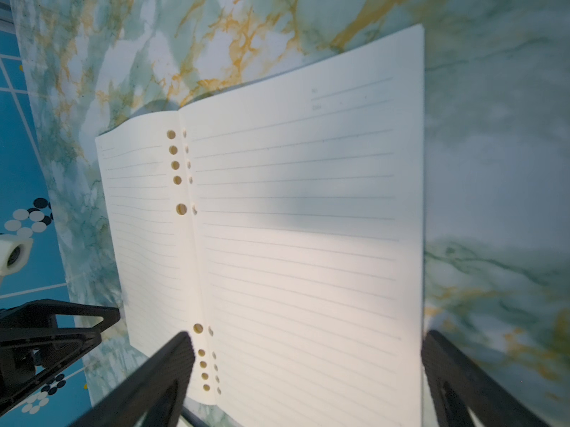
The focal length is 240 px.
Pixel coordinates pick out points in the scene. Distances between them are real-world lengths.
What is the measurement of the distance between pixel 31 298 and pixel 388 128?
2.039 feet

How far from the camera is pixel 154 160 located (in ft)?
0.616

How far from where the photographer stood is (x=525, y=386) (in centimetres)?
8.0

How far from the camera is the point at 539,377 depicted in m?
0.077

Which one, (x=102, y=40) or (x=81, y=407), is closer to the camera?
(x=102, y=40)

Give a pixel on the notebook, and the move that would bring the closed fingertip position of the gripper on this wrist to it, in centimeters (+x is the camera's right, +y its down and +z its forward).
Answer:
(298, 221), offset (0.1, -4.5, 2.7)

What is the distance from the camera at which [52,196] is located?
0.384m

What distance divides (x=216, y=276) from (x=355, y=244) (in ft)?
0.335

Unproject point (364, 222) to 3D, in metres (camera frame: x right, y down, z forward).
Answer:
(0.035, 0.003, 0.103)

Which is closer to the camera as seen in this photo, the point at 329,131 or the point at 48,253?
the point at 329,131

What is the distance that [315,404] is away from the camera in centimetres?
13.5

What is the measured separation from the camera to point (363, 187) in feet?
0.333

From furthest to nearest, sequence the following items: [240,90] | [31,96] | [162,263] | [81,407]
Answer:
[81,407] → [31,96] → [162,263] → [240,90]

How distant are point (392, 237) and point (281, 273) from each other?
0.207 feet

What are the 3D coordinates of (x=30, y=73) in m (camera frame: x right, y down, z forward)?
(-0.357, -0.183, 0.354)

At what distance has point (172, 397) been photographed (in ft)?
0.287

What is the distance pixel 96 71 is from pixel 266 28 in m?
0.203

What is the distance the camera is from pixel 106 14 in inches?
8.11
